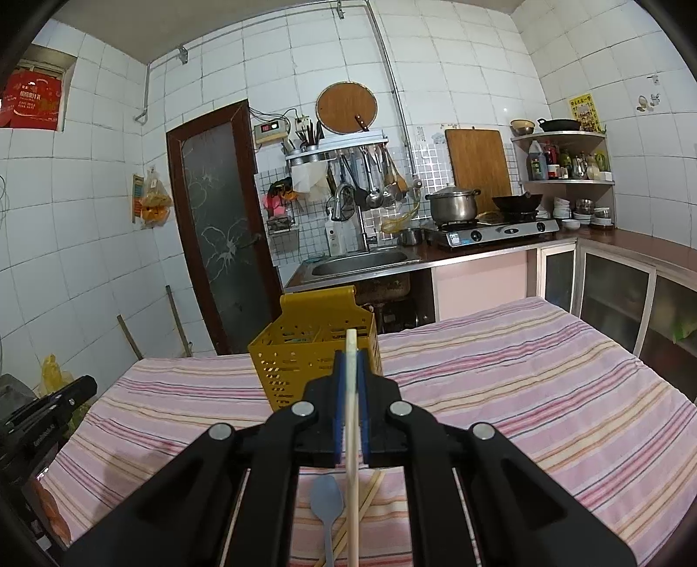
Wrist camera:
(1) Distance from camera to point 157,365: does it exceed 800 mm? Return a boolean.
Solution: False
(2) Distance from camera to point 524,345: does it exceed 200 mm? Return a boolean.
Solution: True
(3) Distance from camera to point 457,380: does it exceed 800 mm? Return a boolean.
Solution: False
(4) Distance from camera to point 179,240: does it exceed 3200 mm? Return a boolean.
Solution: False
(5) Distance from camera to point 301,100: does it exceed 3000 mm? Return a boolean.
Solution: False
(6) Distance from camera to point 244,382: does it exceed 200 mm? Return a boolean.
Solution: True
